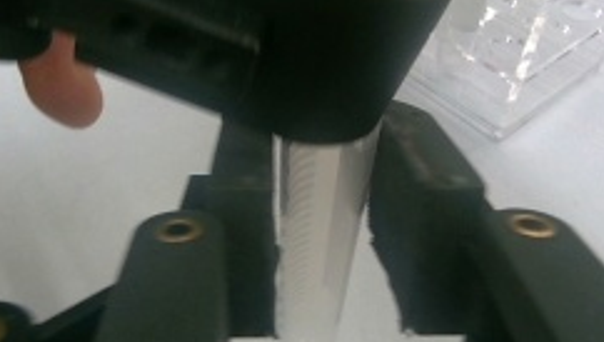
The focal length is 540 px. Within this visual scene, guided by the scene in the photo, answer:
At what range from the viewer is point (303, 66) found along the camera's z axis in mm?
62

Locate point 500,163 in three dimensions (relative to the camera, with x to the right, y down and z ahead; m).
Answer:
(0.081, -0.003, 0.226)

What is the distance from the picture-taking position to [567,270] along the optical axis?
0.066m

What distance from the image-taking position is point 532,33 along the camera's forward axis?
195 mm

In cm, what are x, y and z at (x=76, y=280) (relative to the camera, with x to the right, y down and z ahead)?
(-7.8, 3.8, 18.6)

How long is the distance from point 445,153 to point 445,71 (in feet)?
0.568

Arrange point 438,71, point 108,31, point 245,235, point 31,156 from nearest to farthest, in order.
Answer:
point 108,31 < point 245,235 < point 31,156 < point 438,71

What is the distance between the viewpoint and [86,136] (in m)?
0.231

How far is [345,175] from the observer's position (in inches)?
3.35

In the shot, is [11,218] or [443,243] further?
[11,218]

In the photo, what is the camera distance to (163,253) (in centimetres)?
6.6

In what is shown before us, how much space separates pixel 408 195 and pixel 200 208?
0.101 feet

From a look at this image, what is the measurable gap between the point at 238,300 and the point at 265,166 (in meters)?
0.020

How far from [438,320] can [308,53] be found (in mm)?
47

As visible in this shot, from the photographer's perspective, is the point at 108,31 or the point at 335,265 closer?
the point at 108,31

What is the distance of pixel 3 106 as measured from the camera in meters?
0.242

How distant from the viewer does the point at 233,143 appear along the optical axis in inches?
3.34

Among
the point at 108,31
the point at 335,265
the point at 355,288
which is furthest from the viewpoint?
the point at 355,288

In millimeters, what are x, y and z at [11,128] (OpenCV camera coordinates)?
(-128, -19, 233)

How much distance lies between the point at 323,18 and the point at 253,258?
3.7 cm

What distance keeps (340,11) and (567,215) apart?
0.184 m

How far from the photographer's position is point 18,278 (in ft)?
0.610

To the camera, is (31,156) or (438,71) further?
(438,71)
